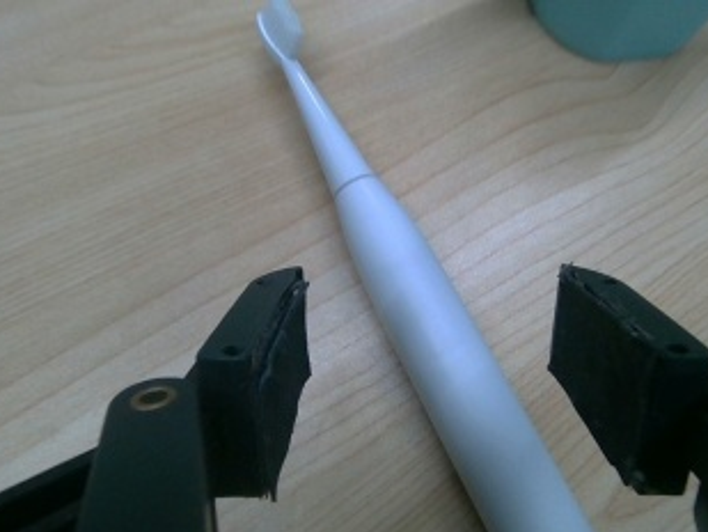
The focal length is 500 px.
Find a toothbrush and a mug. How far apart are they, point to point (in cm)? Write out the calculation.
Toothbrush: at (431, 333), depth ≈ 14.3 cm
Mug: at (624, 24), depth ≈ 17.7 cm
Gap in the image plane ≈ 13.0 cm
Depth gap = 17.7 - 14.3 = 3.4 cm
Straight-line distance = √(gap in the image plane² + depth gap²) = √(13.0² + 3.4²) = 13.4 cm
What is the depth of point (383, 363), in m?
0.157
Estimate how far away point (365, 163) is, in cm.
15.8
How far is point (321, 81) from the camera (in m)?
0.189
